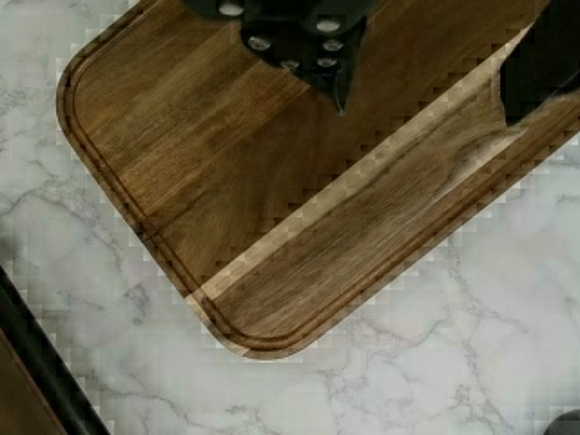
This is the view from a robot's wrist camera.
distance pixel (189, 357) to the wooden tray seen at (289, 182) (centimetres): 16.2
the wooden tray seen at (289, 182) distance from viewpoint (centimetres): 44.2
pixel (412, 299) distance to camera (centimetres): 43.5
